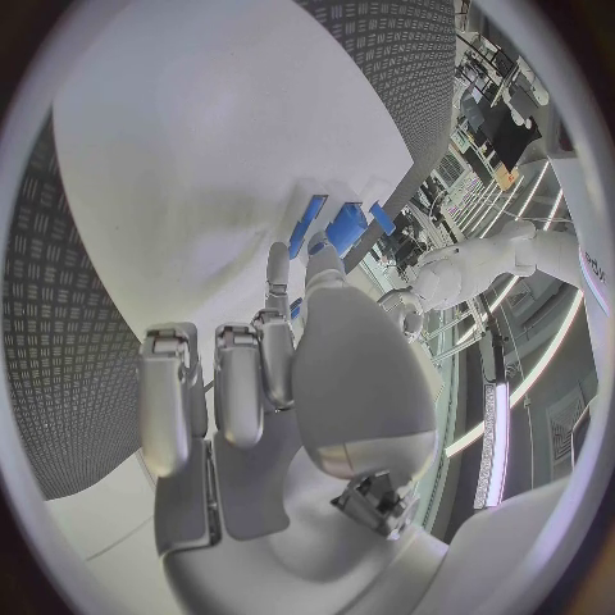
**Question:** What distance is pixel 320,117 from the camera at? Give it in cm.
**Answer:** About 7.1 cm.

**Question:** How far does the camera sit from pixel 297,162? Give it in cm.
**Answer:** About 8.7 cm.

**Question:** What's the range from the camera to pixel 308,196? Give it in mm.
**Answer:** About 101 mm.

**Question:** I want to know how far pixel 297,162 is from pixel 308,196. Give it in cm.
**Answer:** About 1.9 cm.

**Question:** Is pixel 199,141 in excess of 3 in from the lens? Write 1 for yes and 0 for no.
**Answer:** 0

